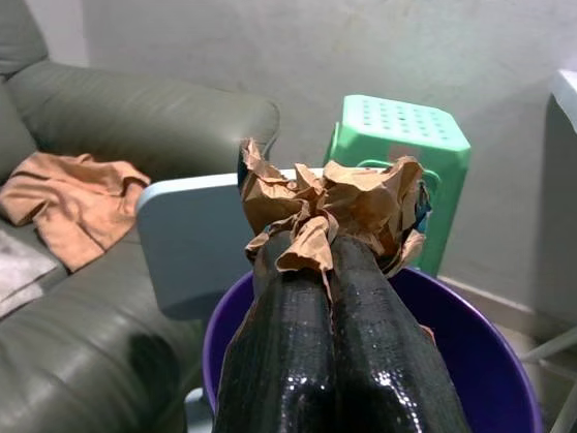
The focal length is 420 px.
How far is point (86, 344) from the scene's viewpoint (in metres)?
0.52

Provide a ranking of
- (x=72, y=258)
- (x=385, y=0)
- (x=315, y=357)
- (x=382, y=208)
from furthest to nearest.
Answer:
(x=385, y=0), (x=72, y=258), (x=382, y=208), (x=315, y=357)

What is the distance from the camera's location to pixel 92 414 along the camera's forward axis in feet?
1.57

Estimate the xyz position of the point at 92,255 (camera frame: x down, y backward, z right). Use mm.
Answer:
(65, -679, -321)

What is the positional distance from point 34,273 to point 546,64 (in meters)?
1.10

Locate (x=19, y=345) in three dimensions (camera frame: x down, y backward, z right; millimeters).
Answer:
(160, -508, -332)

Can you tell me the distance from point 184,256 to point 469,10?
0.87 meters

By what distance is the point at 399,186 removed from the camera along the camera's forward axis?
11.8 cm

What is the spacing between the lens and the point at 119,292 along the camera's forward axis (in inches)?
23.40

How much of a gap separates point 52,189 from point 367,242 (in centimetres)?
79.8

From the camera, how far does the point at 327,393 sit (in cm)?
5.7

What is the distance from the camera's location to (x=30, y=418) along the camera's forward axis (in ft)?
1.45

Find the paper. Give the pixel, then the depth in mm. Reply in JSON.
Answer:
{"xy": [327, 206], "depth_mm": 113}

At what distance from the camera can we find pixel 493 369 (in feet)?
1.29

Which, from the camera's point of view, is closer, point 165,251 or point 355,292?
point 355,292

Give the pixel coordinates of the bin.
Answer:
(487, 374)

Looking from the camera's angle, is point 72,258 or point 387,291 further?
point 72,258

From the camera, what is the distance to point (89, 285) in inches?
24.00

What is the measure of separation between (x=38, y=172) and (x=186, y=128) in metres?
0.30
